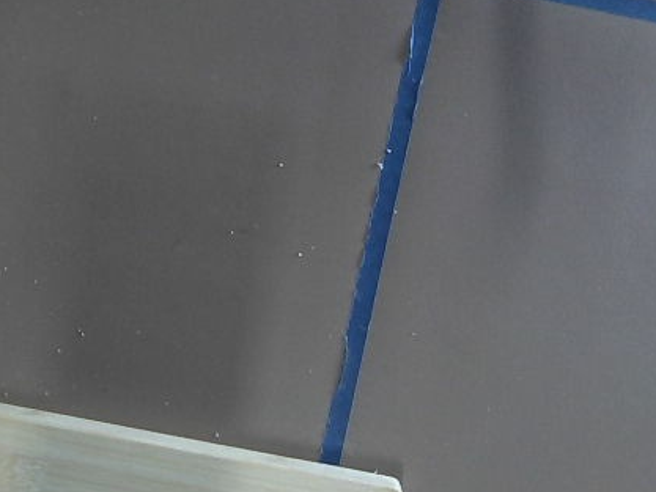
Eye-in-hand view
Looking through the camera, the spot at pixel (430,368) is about 343 millimetres away.
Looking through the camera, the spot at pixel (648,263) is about 338 millimetres away.
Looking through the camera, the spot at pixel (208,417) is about 347 millimetres away.
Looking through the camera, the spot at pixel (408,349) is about 343 millimetres away.
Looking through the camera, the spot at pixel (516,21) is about 335 millimetres away.
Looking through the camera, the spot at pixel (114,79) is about 343 millimetres away.
